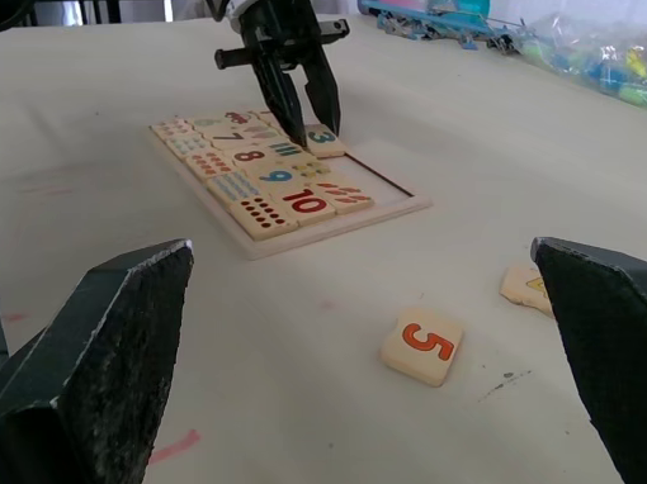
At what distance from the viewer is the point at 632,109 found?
55.5cm

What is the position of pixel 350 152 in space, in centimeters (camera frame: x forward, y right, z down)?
(37.0, 2.0, -6.8)

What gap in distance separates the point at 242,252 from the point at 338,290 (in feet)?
0.181

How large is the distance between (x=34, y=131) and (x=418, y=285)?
0.320 m

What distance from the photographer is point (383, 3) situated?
96.8 cm

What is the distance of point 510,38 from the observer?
0.764 m

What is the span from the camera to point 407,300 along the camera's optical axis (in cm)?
23.7

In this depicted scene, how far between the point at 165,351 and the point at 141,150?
29.8 cm

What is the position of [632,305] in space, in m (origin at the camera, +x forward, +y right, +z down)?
(0.072, 0.045, 0.009)

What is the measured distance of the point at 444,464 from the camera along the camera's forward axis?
0.549 ft

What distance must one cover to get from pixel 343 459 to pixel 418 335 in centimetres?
6.8

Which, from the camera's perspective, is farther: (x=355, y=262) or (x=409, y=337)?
(x=355, y=262)

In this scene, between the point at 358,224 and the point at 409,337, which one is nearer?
the point at 409,337

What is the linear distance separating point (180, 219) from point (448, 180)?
18.8 cm

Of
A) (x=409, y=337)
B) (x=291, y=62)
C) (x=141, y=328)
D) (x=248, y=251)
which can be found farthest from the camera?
(x=291, y=62)

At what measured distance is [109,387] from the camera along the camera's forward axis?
0.065 m

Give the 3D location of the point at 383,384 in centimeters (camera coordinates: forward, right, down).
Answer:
(19.4, 2.3, 5.5)

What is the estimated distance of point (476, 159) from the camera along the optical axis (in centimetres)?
39.0

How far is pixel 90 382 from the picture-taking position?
0.061m

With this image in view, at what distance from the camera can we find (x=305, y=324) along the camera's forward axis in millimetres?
217

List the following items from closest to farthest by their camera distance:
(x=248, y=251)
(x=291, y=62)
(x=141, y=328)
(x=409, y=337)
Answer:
(x=141, y=328) → (x=409, y=337) → (x=248, y=251) → (x=291, y=62)

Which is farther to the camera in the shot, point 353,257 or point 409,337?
point 353,257

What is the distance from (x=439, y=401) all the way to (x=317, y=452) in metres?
0.053
